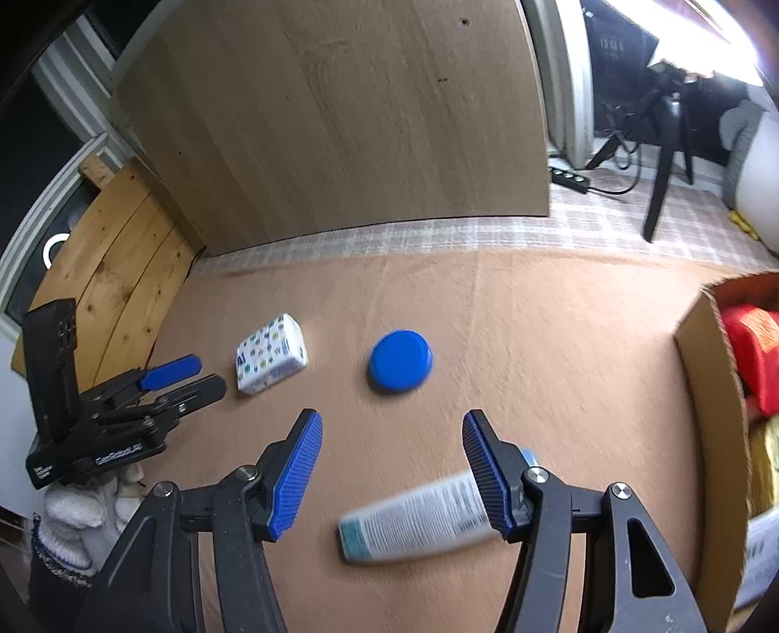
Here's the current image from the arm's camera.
Exceeds 100 mm in width: the tin? Write 1 for yes and 0 for no.

0

Next: the pack or the cloth, which is closer to the camera?

The cloth

Which has the larger depth value, the tube or the tin?

The tin

